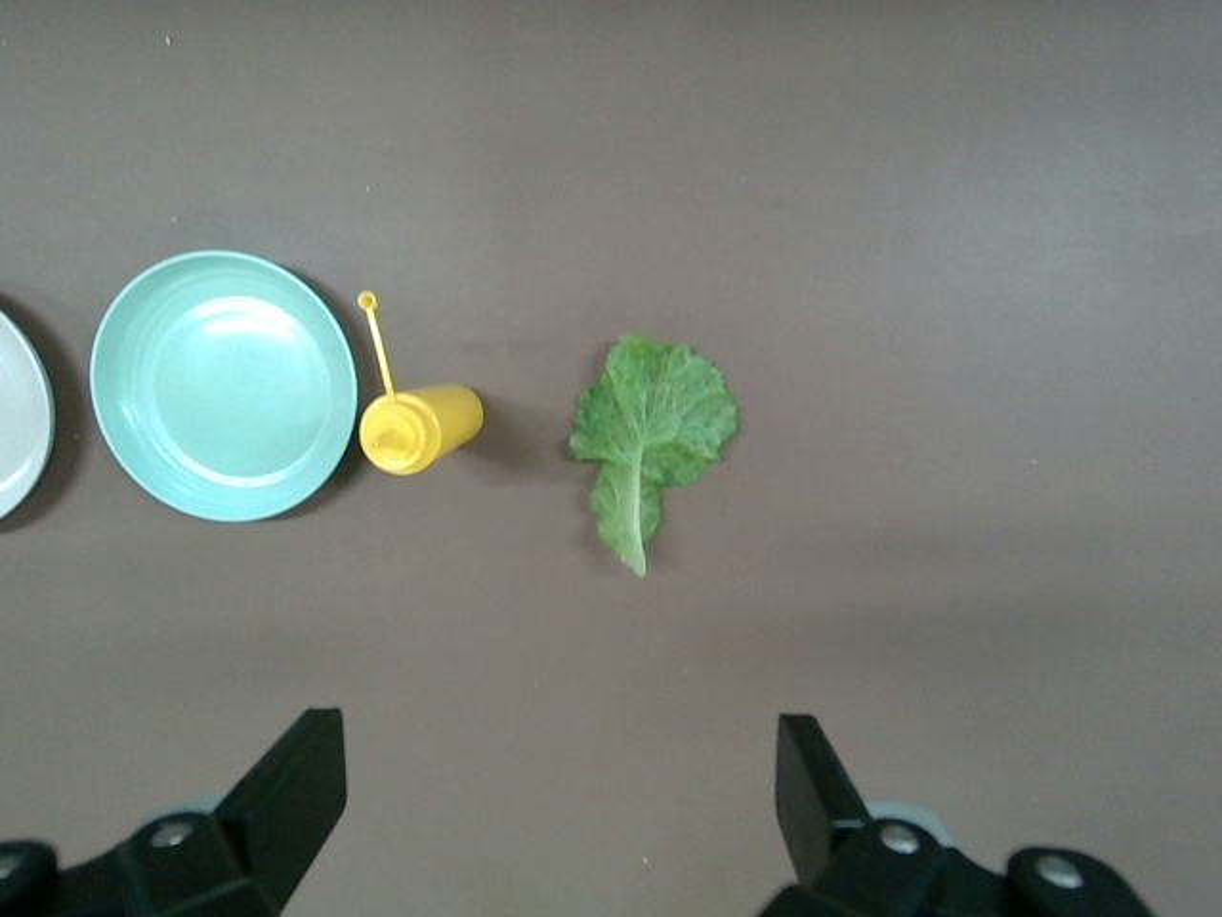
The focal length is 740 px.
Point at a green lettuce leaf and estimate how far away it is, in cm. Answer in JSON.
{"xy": [659, 411], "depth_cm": 54.7}
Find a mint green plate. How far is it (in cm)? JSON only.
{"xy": [222, 373], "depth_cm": 56.1}
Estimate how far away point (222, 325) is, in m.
0.56
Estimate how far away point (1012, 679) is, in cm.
58.8
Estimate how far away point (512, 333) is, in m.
0.56
